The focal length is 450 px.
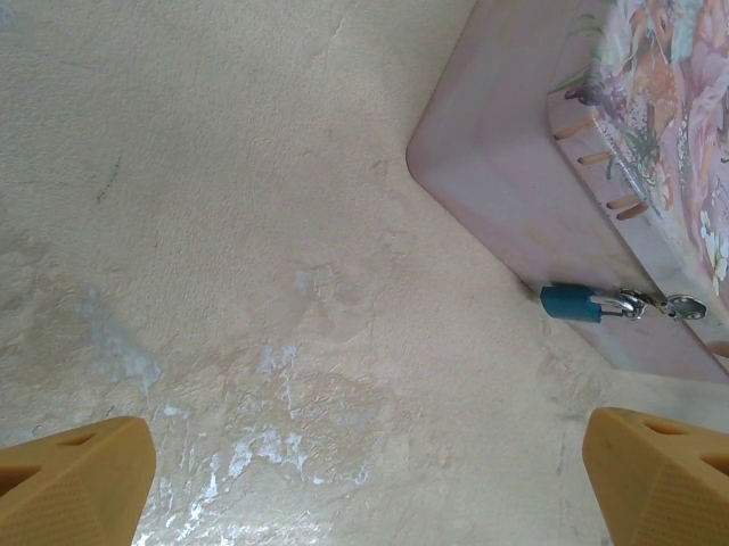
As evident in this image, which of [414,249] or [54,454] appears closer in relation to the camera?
[54,454]

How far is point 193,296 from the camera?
14.7 cm

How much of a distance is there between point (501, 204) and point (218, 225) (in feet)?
0.38

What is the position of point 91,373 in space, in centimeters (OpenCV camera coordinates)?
(-7.9, 3.0, 12.9)

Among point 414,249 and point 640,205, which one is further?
point 414,249

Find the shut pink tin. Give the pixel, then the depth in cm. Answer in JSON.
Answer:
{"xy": [513, 171], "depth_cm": 16.8}

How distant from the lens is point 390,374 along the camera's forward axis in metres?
0.19

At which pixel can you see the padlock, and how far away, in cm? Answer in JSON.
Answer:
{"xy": [570, 303], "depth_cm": 22.8}

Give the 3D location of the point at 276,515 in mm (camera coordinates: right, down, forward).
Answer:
(-31, 90, 161)

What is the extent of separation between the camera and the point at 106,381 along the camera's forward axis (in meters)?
0.13

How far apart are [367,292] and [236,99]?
0.09m

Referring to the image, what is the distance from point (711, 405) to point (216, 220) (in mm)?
484

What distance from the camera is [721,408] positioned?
0.43 meters

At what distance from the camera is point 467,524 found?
0.719ft

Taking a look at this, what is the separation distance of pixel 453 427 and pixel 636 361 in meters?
0.15

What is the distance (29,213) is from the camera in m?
0.12

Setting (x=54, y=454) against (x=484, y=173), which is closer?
(x=54, y=454)

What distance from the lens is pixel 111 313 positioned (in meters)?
0.13

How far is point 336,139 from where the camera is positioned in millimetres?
181
